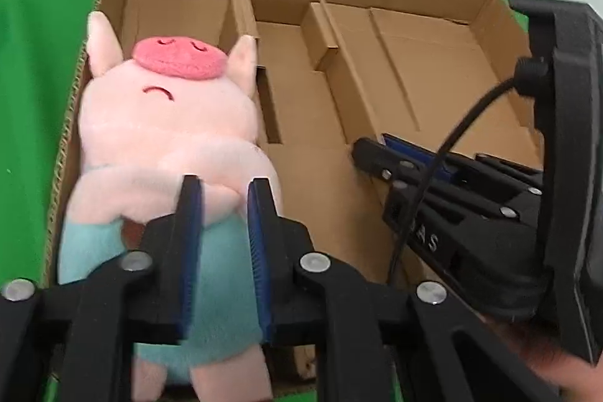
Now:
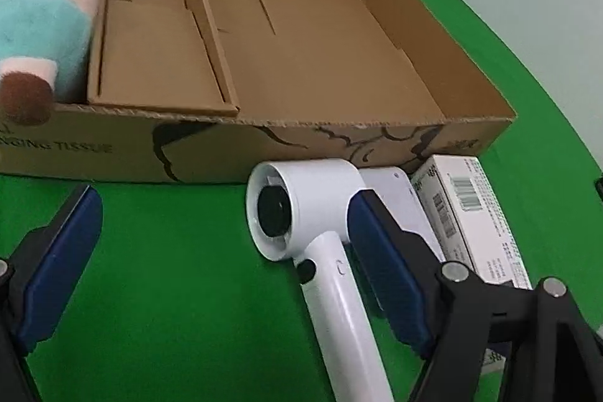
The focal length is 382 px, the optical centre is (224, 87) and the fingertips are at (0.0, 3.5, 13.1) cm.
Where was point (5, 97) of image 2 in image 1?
out of view
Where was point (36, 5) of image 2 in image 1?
[224, 279]
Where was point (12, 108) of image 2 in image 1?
out of view
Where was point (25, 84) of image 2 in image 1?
out of view
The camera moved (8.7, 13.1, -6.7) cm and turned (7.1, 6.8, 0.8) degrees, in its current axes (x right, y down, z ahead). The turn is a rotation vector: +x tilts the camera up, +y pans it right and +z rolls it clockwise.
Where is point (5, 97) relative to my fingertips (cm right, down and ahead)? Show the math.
Match in image 1: out of view, so can't triangulate
Depth by eye: about 14.3 cm
Right of the camera: about -9.3 cm
Down from the camera: about 0.4 cm
Offset = (right, down, depth) - fingertips = (-9.3, 0.4, 14.3) - (0.0, 3.5, 13.1) = (-9.3, -3.1, 1.2) cm
If I closed now, would that point be between the fingertips? no
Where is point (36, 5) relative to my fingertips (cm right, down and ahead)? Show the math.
Match in image 1: (224, 279)
Lens distortion: large, but it mostly cancels out here
With the camera's turn undone = (224, 279) rotated by (-7.1, -6.8, -0.8) degrees = (180, 345)
Shift in y = 345 - 5 = 340 px
Pixels from centre = 345 - 87 = 258 px
Depth = (focal length * move down - pixels from centre * move ahead) / shift = (382 * 13.1 - 258 * (-6.7)) / 340 = (5004.2 - (-1728.6)) / 340 = 6732.8 / 340 = 19.8 cm
Right of the camera: about -10.8 cm
Down from the camera: about -4.7 cm
Offset = (right, down, depth) - fingertips = (-10.8, -4.7, 19.8) - (0.0, 3.5, 13.1) = (-10.8, -8.2, 6.7) cm
If I closed now, would that point be between the fingertips? no
